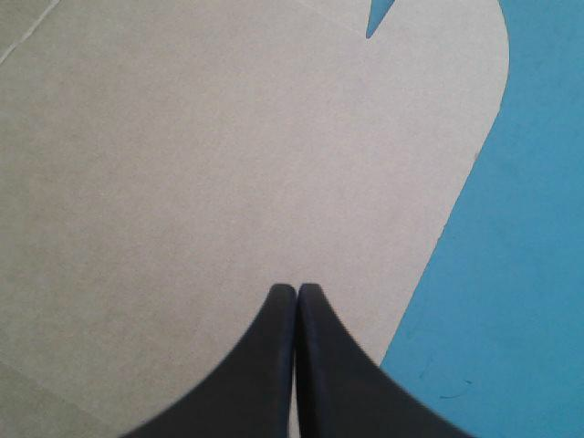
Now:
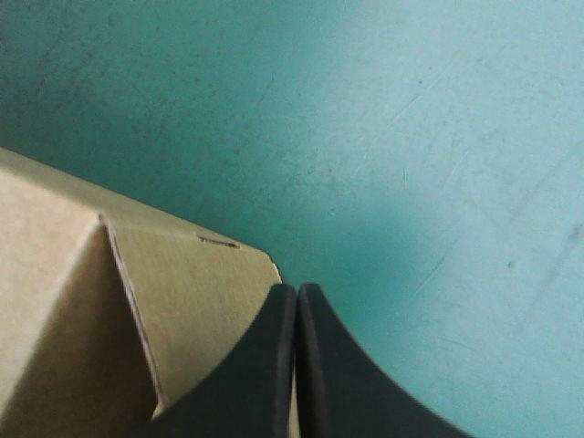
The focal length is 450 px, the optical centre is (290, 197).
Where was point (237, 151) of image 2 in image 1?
out of view
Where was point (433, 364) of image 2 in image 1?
[345, 128]
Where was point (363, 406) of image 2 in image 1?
on the gripper
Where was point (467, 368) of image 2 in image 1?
[373, 130]
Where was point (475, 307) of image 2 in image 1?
[377, 82]
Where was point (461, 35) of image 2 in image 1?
out of view
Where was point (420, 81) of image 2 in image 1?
out of view
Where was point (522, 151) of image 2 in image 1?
out of view
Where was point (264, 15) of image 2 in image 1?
out of view
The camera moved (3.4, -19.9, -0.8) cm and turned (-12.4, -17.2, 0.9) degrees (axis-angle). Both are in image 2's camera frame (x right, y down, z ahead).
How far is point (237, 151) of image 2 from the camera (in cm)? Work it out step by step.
Match in image 1: out of view, so can't triangulate
Estimated depth ≈ 28.3 cm
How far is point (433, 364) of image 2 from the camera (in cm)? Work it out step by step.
Match in image 1: (345, 128)
Lens distortion: small
Without the rotation = (345, 128) rotated by (12.4, 17.2, -0.9) degrees = (499, 9)
Disparity in y = 9 − 364 = -355 px
Pixels from centre = 9 − 197 = -188 px
Depth = (focal length × move down − pixels from centre × move ahead) ÷ disparity = (450 × (-19.9) − (-188) × (-0.8)) ÷ (-355) = (-8955 − 150.4) ÷ (-355) = -9105.4 ÷ (-355) = 25.6 cm
